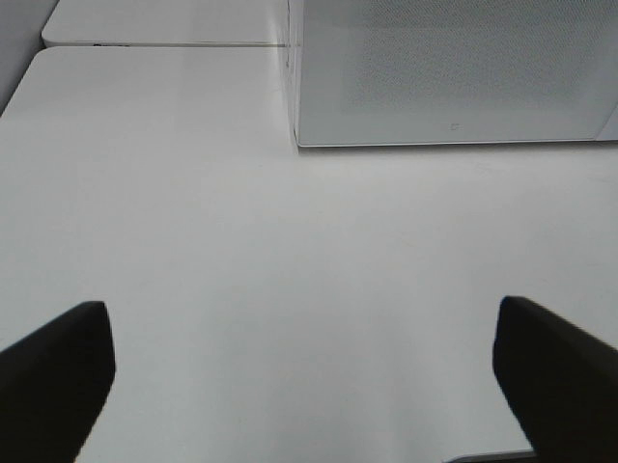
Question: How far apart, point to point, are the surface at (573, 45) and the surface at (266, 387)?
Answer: 41.5 centimetres.

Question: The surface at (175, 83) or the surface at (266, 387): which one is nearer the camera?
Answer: The surface at (266, 387).

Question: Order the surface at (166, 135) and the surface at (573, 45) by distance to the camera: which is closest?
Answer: The surface at (573, 45).

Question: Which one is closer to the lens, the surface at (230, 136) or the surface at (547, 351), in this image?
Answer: The surface at (547, 351).

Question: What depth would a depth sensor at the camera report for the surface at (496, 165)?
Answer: 52.7 centimetres.

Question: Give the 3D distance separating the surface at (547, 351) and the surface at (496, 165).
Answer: 46.3 centimetres.

